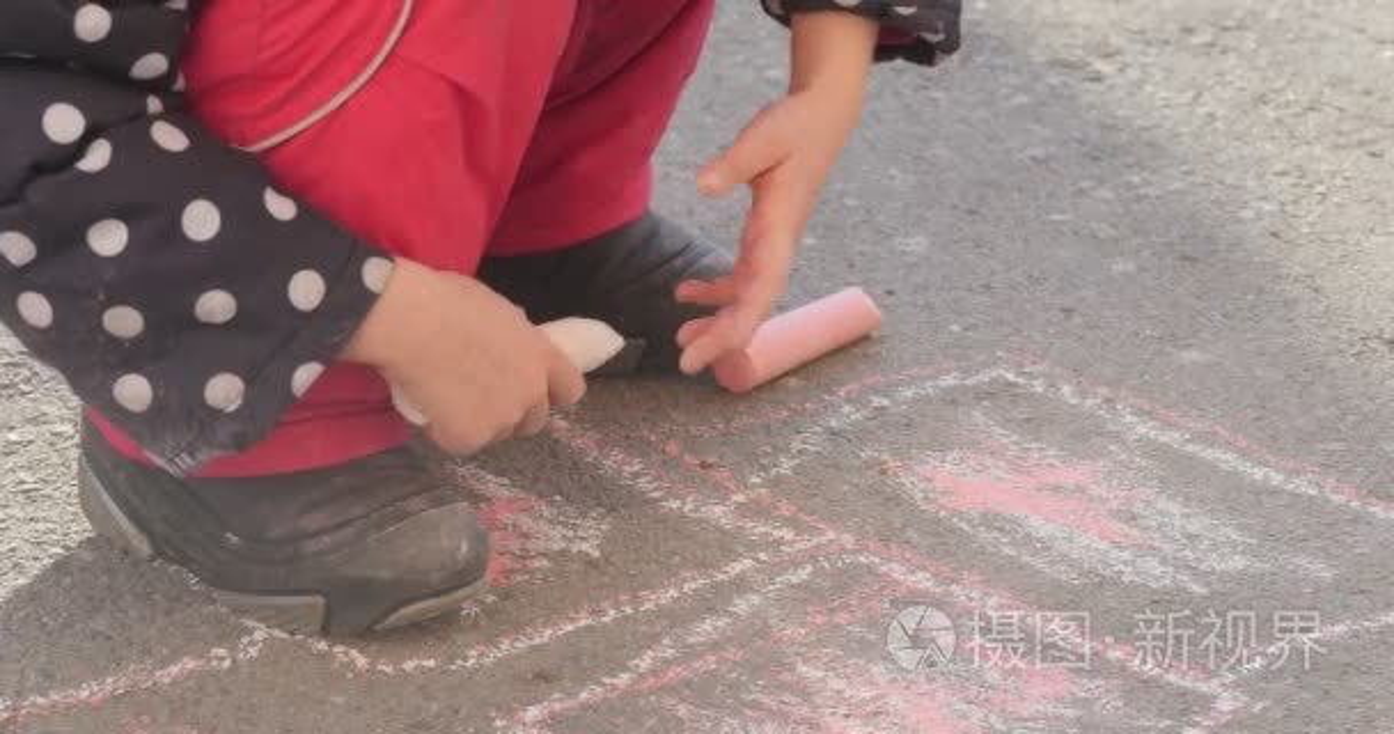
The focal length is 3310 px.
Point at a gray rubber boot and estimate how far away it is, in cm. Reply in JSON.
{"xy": [299, 535], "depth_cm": 134.4}
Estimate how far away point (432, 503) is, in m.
1.351
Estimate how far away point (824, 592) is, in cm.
138.4
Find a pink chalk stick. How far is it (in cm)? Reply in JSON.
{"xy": [799, 340], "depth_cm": 155.1}
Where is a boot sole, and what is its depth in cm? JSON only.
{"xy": [257, 604], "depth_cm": 134.7}
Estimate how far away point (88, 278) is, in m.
1.245
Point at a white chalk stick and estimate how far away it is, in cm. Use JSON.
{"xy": [565, 338], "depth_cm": 143.3}
